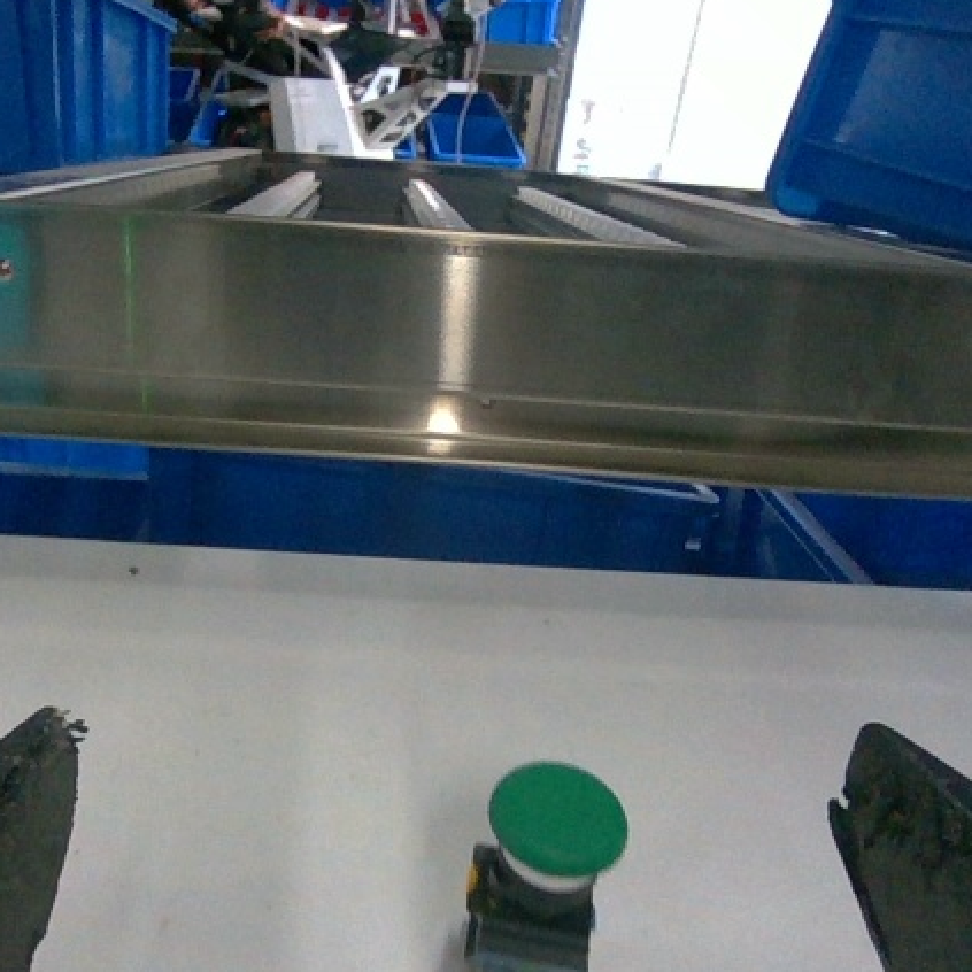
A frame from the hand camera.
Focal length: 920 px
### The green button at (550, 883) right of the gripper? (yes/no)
yes

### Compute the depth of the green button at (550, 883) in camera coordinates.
25.0 centimetres

